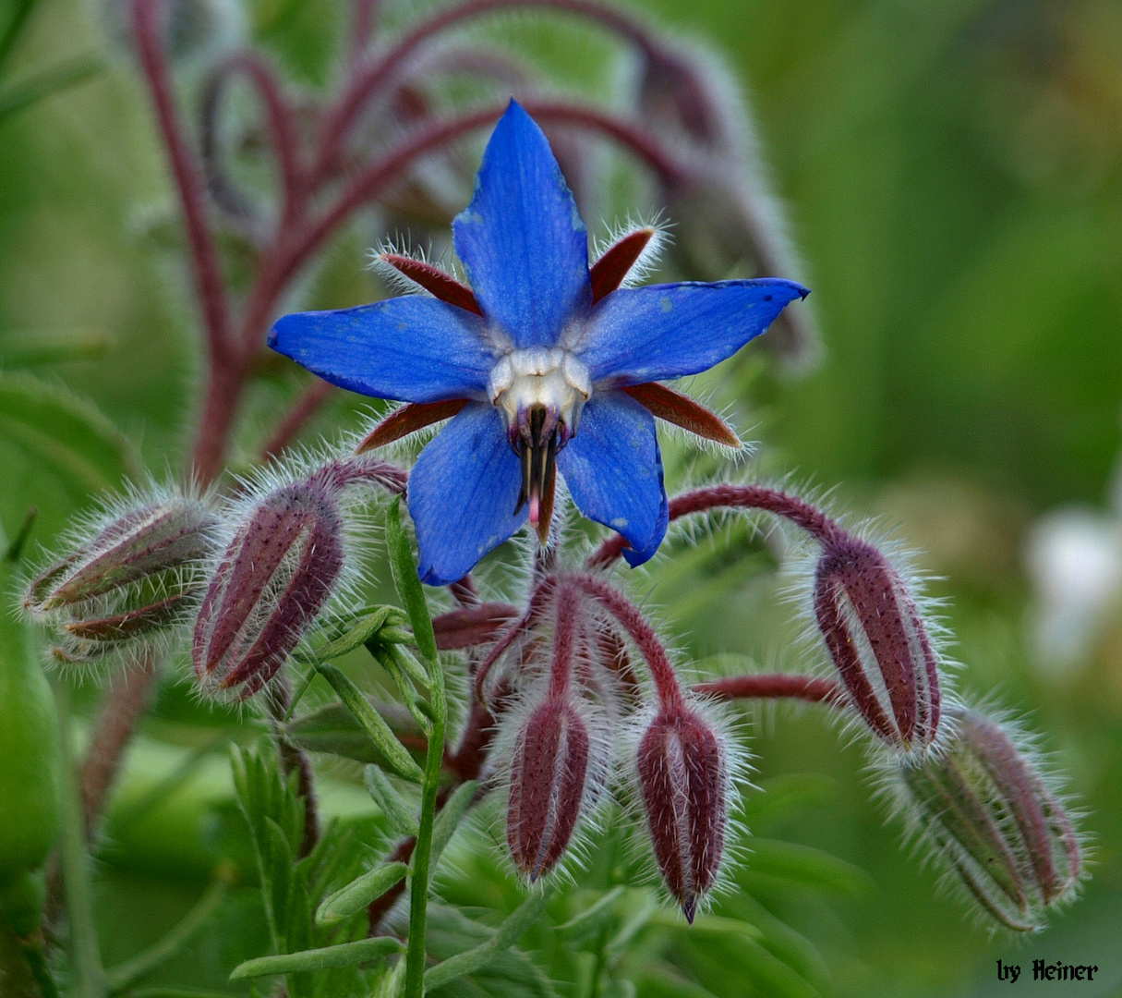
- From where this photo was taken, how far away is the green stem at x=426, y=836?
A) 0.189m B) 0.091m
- B)
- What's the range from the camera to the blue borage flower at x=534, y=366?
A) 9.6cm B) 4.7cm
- A)
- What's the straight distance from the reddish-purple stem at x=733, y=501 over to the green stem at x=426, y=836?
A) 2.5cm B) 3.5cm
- A)
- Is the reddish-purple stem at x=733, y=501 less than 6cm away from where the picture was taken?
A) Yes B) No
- B)
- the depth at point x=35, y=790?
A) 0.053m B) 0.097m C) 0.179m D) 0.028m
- B)
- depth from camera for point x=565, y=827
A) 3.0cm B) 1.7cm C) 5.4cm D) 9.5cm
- D)
